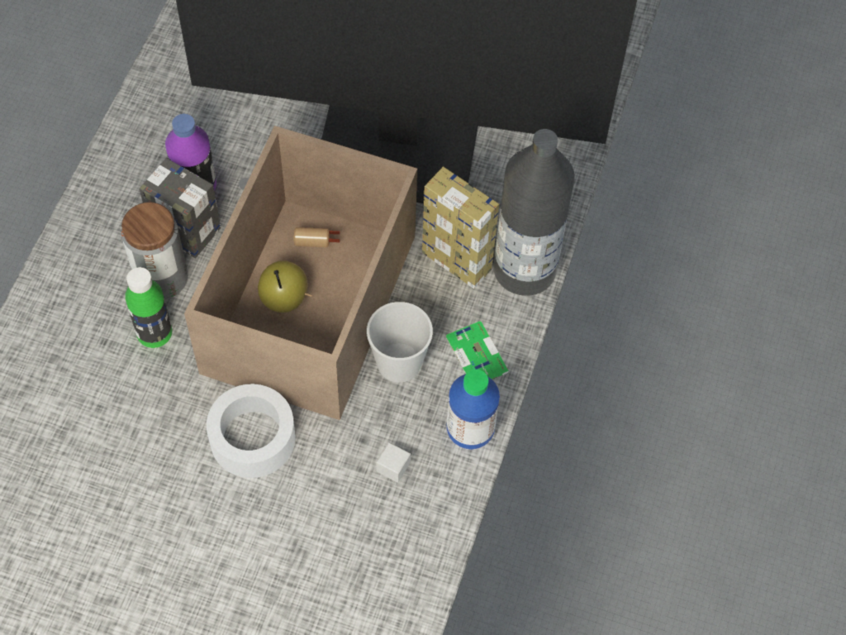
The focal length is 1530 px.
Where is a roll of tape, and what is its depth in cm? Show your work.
Position in the image: (241, 405)
Opposite edges: (240, 385), (262, 475)
Size in pixels = √((262 − 240)² + (475 − 385)²) = 93 px
True size ≈ 12.0 cm
Distance = focal length × true size / size in pixels = 1530 × 12.0 / 93 = 197.4 cm
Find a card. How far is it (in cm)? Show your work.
Position in the image: (477, 350)
Opposite edges: (460, 362), (493, 344)
Size in pixels = √((493 − 460)² + (362 − 344)²) = 38 px
True size ≈ 5.1 cm
Distance = focal length × true size / size in pixels = 1530 × 5.1 / 38 = 205.3 cm
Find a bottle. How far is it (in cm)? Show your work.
Position in the image: (533, 216)
Opposite edges: (500, 207), (566, 217)
Size in pixels = √((566 − 500)² + (217 − 207)²) = 67 px
True size ≈ 8.5 cm
Distance = focal length × true size / size in pixels = 1530 × 8.5 / 67 = 194.1 cm
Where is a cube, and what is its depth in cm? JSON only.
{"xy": [393, 462], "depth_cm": 194.5}
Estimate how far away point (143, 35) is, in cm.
334.7
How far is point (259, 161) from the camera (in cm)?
199.3
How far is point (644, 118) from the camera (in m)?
3.270
